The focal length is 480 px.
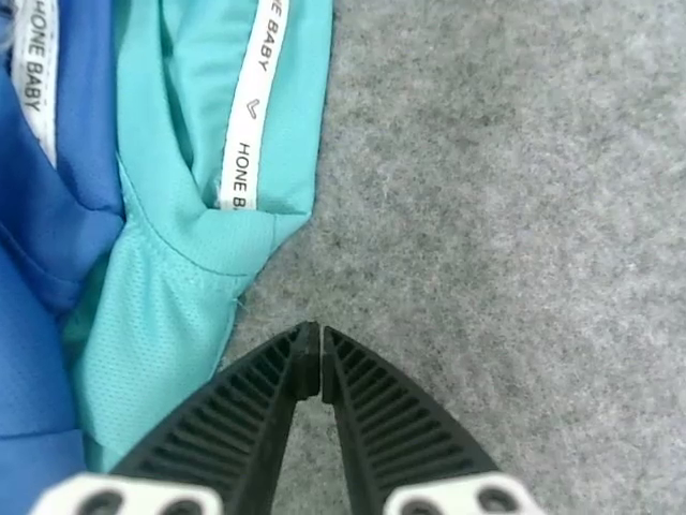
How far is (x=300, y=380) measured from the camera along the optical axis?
113mm

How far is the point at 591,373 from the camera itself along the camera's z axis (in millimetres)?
139

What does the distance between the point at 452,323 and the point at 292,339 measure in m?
0.048

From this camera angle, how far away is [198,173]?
0.461 ft

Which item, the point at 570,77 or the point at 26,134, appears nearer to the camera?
the point at 26,134

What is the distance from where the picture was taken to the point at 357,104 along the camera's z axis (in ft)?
0.480

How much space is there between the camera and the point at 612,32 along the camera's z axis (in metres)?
0.149

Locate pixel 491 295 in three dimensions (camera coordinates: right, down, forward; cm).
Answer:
(4.0, 1.1, 14.1)

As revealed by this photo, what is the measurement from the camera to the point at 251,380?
4.07 inches

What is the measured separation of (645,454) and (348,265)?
100 mm

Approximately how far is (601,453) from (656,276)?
2.10 inches

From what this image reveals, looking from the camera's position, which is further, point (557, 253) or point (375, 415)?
point (557, 253)

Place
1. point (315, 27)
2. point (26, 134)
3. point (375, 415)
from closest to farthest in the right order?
point (375, 415), point (26, 134), point (315, 27)

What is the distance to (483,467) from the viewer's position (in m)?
0.080

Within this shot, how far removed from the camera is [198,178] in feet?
0.460

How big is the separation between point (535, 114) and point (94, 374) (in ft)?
0.469

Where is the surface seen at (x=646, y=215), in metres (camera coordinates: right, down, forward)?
(0.087, -0.013, 0.144)
